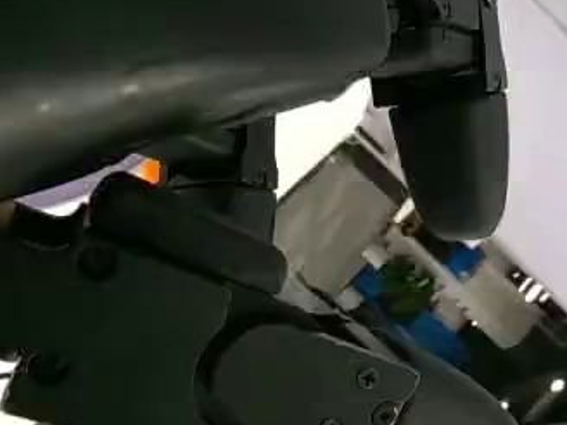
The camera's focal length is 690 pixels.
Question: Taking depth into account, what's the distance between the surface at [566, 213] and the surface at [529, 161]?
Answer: Looks like 73 mm.

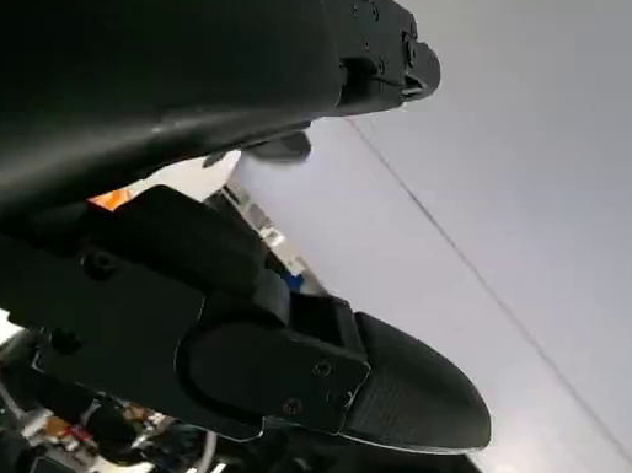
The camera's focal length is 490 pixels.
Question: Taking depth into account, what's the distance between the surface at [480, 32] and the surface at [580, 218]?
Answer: Looks like 232 mm.

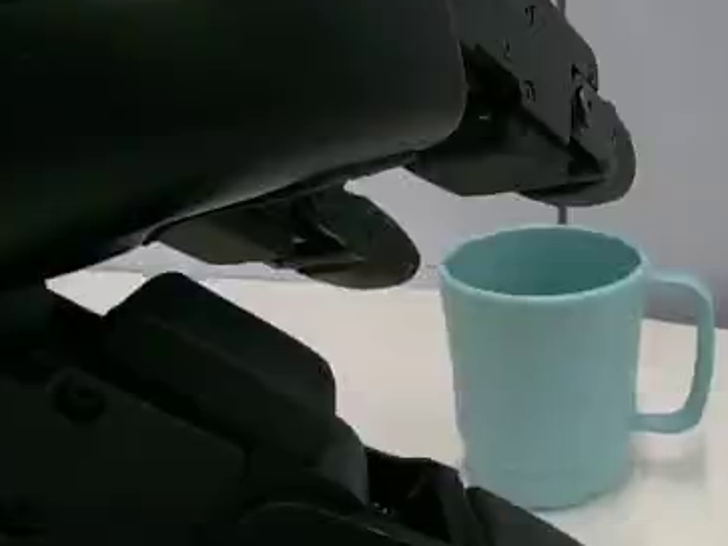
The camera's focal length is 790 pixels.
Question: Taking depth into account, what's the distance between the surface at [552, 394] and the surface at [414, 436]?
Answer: Looks like 108 mm.

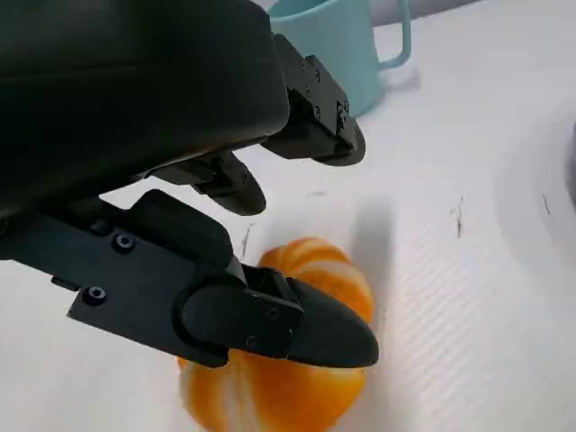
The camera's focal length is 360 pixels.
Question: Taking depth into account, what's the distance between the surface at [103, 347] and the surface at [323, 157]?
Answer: Looks like 198 mm.

